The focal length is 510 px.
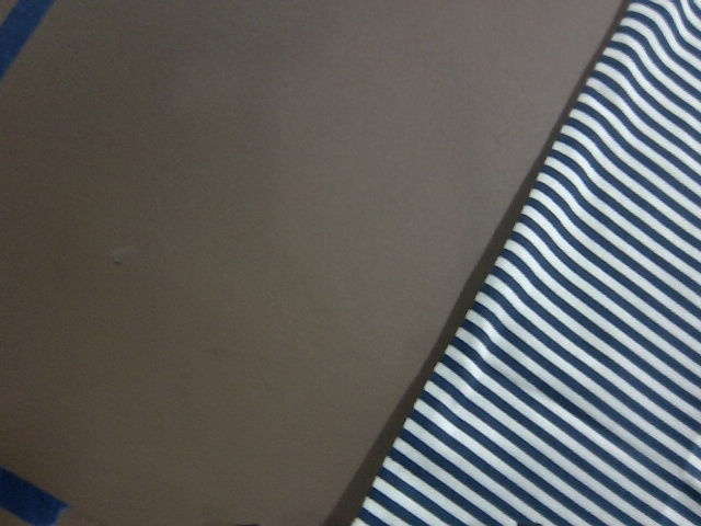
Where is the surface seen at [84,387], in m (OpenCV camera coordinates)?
(-0.085, 0.039, 0.163)

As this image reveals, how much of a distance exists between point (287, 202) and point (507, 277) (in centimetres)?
7.8

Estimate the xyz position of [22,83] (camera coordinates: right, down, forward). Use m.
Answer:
(-0.110, -0.061, 0.170)

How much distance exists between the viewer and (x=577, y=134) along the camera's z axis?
0.179 m

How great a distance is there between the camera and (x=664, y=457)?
0.172 m

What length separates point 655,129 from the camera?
7.23 inches

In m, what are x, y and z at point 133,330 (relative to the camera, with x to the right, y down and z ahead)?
(-0.070, 0.021, 0.165)

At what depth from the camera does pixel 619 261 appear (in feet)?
0.584

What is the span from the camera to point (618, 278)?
0.581ft

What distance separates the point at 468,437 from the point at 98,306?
0.420ft

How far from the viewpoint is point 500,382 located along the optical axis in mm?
170

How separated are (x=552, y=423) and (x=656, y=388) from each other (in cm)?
3.9

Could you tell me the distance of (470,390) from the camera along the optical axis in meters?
0.168

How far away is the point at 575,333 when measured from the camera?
0.174 metres

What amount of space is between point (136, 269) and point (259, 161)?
0.175 ft

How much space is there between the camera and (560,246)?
6.93 inches
